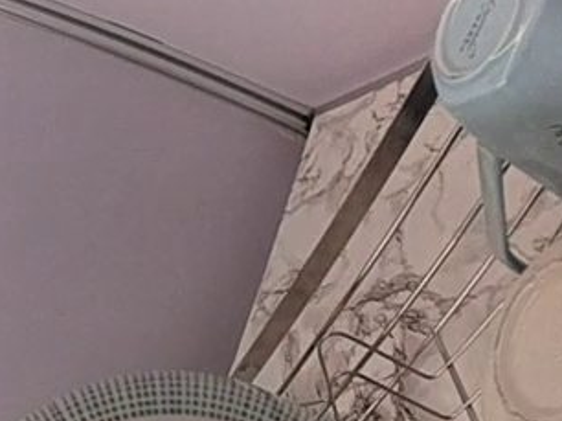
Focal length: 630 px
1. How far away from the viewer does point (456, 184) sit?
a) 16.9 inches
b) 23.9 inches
a
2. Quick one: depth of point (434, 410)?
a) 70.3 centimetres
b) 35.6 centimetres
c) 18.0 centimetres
b
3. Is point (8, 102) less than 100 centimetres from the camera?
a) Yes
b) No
a
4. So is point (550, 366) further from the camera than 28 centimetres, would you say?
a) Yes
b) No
b
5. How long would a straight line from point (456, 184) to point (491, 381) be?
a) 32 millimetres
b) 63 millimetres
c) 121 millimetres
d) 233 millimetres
d
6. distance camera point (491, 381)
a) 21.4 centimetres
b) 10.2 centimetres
a
